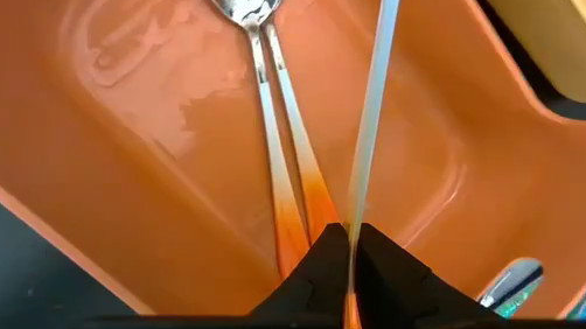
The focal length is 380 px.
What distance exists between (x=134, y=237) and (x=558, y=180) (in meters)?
0.156

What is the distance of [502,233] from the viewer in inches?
6.17

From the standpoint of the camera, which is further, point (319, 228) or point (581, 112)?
point (581, 112)

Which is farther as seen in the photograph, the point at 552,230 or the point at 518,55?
the point at 518,55

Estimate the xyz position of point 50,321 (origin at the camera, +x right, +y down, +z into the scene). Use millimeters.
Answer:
(-104, 67, 164)

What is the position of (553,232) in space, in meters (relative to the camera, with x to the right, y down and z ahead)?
(0.101, 0.026, 0.139)

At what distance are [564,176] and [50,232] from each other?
16.9 centimetres

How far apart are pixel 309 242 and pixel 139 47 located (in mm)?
111

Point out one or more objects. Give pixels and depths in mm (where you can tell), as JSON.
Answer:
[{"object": "orange-handled spoon", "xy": [372, 111]}, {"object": "orange bin", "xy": [145, 134], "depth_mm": 159}]

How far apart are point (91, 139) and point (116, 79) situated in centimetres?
3.0

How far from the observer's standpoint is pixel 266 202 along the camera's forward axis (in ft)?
0.569

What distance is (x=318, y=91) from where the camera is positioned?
0.173 meters

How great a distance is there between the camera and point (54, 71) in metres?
0.140

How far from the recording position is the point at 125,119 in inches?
6.14

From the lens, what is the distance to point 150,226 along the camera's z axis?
5.08 inches

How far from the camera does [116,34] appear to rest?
152mm

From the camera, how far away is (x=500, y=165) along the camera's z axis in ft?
0.559

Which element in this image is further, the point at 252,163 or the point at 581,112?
the point at 581,112
